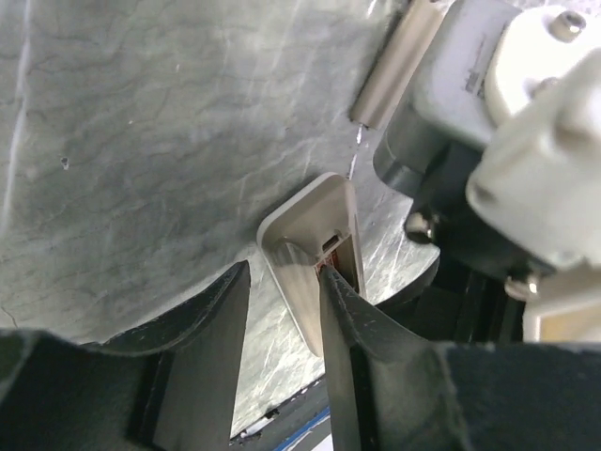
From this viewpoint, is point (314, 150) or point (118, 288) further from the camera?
point (314, 150)

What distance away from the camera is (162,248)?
132 millimetres

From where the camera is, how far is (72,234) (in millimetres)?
108

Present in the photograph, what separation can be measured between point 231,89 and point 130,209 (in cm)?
5.0

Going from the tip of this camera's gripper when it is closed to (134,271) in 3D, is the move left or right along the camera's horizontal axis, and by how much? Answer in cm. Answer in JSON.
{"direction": "left", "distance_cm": 5.2}

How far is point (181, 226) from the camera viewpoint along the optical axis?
13.3 cm

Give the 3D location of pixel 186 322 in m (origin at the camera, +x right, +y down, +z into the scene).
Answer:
(-0.026, 0.022, 0.086)

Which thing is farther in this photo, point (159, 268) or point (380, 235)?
point (380, 235)

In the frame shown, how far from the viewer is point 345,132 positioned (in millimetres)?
169

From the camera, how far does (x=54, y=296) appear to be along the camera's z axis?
0.371 ft

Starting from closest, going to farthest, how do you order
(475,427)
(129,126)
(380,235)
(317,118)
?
(475,427) → (129,126) → (317,118) → (380,235)

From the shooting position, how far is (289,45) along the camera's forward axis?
0.415 feet

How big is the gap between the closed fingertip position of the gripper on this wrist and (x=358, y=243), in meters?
0.049

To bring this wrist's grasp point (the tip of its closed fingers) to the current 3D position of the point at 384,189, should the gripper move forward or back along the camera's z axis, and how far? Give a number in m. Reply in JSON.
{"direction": "forward", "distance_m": 0.069}

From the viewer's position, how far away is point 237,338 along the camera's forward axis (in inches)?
4.01

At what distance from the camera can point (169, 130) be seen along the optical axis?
4.42 inches

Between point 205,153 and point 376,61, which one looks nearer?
point 205,153

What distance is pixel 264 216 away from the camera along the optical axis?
0.160 m

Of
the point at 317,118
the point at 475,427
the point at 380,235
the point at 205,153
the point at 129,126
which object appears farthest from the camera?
the point at 380,235

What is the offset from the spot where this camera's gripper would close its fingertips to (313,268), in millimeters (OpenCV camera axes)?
(12, 1, 17)

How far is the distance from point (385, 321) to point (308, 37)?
101mm

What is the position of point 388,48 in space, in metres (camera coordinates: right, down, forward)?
(0.038, -0.077, 0.157)

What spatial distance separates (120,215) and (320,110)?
87 mm

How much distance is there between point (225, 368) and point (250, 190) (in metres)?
0.076

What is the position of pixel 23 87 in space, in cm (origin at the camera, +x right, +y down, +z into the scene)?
(-6.4, -3.2, 8.4)

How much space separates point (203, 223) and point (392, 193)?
131 mm
